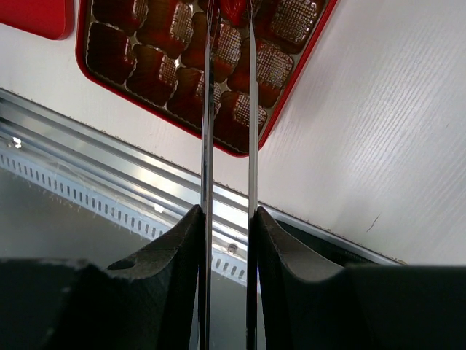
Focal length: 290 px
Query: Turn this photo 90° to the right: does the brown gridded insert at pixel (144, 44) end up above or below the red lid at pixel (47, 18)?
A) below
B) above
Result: A
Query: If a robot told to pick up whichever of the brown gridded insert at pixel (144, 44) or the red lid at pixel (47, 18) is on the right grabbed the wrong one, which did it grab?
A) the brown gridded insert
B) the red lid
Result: B
